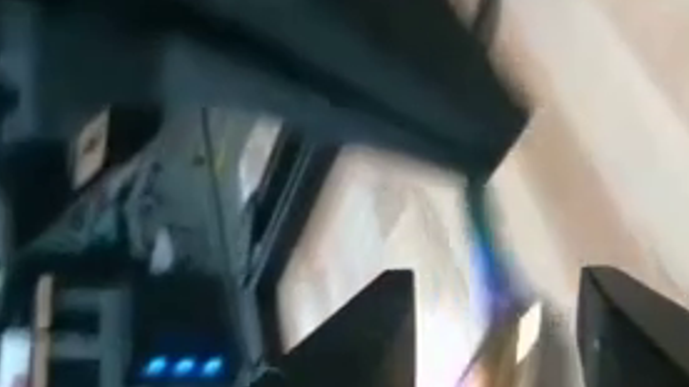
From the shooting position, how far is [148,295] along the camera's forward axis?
4.056m

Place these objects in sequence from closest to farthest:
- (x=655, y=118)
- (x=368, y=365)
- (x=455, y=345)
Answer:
(x=368, y=365) → (x=655, y=118) → (x=455, y=345)

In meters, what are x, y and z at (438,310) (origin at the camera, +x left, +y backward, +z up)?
(-0.051, -0.436, -0.063)

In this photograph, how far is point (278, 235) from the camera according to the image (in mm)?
665

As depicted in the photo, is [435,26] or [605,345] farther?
[435,26]

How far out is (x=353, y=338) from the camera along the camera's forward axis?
0.082 metres

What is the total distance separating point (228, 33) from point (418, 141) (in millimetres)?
34

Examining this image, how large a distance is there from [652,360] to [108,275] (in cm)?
422.2

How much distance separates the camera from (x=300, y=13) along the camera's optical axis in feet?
0.394

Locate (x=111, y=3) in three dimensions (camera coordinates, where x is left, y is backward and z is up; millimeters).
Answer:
(36, -131, 30)

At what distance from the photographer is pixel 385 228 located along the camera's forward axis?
19.99 inches

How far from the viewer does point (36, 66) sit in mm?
138

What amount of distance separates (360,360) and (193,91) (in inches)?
2.90

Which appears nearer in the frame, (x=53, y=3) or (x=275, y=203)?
(x=53, y=3)

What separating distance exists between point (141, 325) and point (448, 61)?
3.998 metres

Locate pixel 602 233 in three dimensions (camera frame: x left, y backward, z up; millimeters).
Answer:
(-104, -316, -16)

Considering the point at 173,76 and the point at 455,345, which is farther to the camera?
the point at 455,345

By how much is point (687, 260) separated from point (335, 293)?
1.084ft

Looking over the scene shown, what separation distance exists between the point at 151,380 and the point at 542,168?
3730 millimetres

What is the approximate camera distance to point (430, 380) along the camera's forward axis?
1.430 ft

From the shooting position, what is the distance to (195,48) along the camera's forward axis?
0.433 ft

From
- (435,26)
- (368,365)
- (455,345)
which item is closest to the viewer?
(368,365)

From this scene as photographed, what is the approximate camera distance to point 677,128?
0.925 ft
